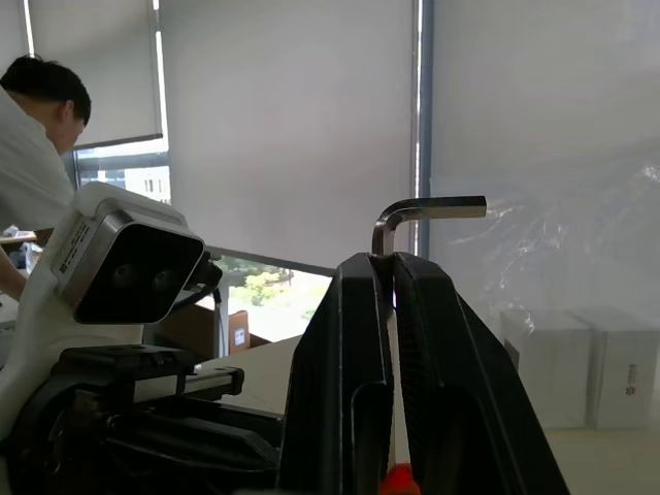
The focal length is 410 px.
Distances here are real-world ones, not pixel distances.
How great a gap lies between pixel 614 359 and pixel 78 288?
534 mm

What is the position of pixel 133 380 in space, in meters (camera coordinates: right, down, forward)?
(-0.060, 0.042, 0.127)

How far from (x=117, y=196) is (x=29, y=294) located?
4.2cm

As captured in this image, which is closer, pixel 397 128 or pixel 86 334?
pixel 86 334

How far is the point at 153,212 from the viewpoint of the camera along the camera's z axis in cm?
14.3

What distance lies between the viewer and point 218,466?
0.101 m

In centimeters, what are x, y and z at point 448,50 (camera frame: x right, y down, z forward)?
(23.3, -37.3, 76.2)

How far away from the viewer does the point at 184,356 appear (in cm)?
15.4

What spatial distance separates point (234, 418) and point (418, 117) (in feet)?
2.520

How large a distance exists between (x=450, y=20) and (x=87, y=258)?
82.0cm

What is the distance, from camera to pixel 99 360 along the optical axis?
12.4 centimetres

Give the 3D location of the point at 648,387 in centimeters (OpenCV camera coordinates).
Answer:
(36.7, 15.9, 45.6)

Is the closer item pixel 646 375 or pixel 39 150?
pixel 646 375

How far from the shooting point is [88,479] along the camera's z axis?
112 mm

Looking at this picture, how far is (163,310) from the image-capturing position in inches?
5.85

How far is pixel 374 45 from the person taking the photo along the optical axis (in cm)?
84.0

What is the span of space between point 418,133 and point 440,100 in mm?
73

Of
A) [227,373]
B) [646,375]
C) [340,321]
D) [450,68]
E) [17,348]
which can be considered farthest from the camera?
[450,68]

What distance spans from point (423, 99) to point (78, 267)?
0.782 metres

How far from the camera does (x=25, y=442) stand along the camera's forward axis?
115mm

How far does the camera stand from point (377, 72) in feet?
2.766

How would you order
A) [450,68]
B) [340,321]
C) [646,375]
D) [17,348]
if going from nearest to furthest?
[340,321]
[17,348]
[646,375]
[450,68]

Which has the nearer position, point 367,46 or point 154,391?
point 154,391
